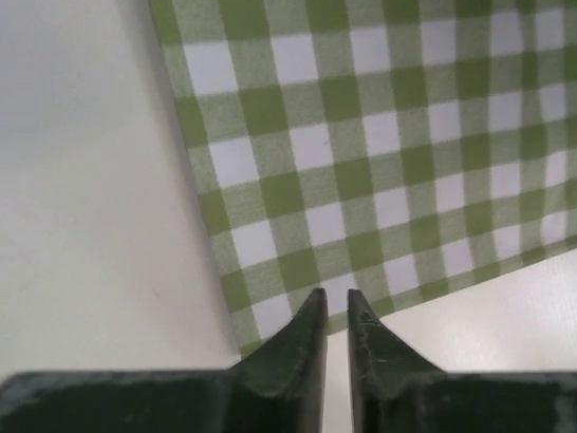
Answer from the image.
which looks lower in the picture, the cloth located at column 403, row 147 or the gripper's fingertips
The gripper's fingertips
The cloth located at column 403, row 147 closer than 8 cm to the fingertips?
No
